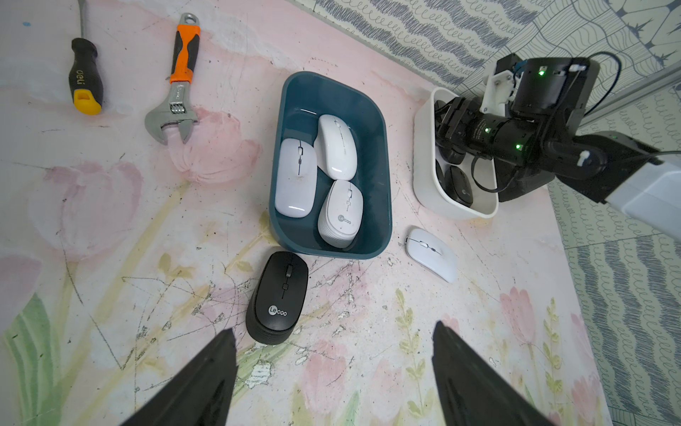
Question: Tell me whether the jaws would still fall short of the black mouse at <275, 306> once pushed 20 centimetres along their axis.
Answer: Nope

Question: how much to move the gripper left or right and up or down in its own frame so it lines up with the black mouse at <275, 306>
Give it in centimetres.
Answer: 6.7 centimetres to the left; 12.3 centimetres down

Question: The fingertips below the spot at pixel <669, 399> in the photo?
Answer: Nope

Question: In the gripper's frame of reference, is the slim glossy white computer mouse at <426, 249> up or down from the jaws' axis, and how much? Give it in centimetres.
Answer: 14.8 centimetres down

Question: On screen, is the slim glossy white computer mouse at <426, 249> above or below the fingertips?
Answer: Above

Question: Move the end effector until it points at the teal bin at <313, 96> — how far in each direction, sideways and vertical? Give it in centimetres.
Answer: 3.4 centimetres to the left; 6.4 centimetres up

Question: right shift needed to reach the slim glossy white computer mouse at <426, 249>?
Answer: Yep

